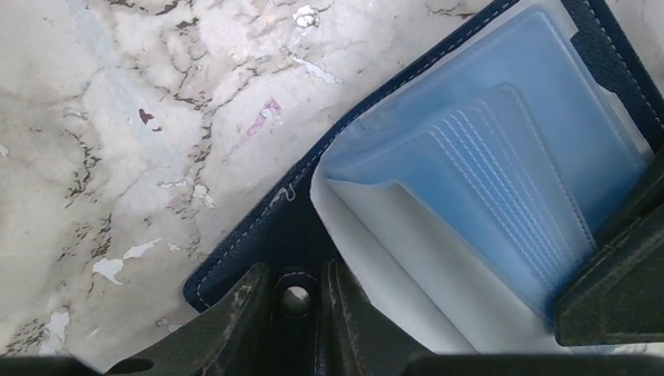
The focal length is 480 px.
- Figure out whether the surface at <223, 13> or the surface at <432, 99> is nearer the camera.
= surface at <432, 99>
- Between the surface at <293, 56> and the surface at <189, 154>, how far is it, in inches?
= 1.8
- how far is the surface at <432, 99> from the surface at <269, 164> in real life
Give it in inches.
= 2.3
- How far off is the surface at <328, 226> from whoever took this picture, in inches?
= 5.5
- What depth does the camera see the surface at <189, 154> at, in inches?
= 5.8
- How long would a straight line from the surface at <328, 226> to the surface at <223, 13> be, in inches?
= 2.9
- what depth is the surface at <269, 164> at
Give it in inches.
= 6.2
